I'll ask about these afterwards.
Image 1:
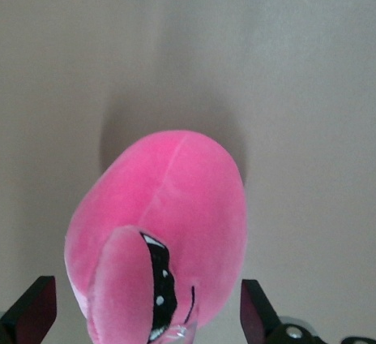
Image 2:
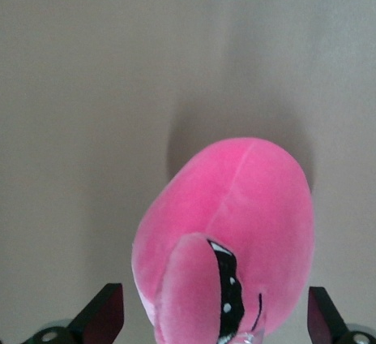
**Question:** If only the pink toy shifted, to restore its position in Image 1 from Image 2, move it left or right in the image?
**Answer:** Left.

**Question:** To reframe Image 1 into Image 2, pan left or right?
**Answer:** Left.

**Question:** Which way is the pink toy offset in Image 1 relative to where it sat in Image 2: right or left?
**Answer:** Left.

